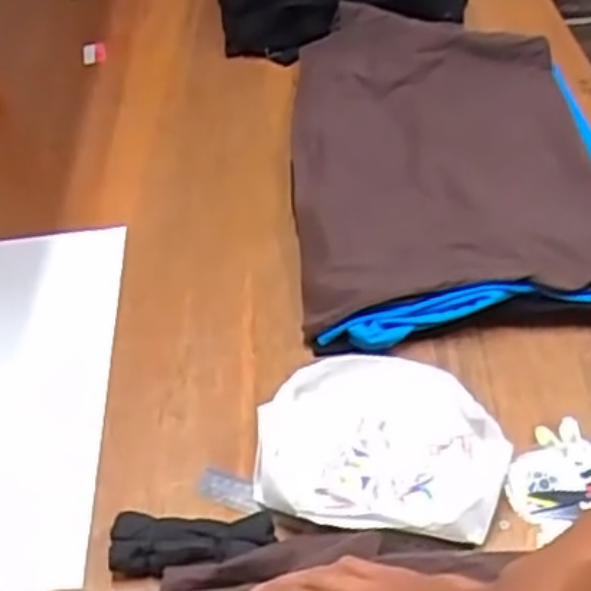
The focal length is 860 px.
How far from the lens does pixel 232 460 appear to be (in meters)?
0.758

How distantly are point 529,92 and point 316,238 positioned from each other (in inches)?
16.27

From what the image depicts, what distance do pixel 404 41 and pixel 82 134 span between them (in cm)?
45.5

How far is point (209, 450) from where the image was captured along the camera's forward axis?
76.6 centimetres

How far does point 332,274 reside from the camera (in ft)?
2.782

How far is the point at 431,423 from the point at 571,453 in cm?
11.8

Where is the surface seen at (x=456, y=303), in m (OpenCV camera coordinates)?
(0.151, 0.007, 0.803)

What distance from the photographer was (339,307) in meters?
0.806

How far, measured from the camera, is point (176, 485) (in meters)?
0.738

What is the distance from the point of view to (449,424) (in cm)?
75.2

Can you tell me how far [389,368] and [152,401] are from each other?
22.4 centimetres

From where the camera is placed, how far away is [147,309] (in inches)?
34.64

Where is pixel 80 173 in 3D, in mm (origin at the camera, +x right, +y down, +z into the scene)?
(-286, -162, 1127)

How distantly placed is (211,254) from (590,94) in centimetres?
56.4

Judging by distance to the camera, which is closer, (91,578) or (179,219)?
(91,578)

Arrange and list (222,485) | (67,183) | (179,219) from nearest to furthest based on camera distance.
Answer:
(222,485) < (179,219) < (67,183)

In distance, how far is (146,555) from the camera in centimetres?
67.4

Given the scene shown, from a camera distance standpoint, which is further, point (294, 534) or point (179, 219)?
point (179, 219)

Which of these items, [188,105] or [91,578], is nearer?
[91,578]

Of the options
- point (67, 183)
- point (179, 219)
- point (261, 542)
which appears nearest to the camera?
point (261, 542)

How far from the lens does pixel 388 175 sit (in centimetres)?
97.4

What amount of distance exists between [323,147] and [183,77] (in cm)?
33.9

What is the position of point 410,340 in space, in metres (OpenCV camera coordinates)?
(0.109, 0.042, 0.817)
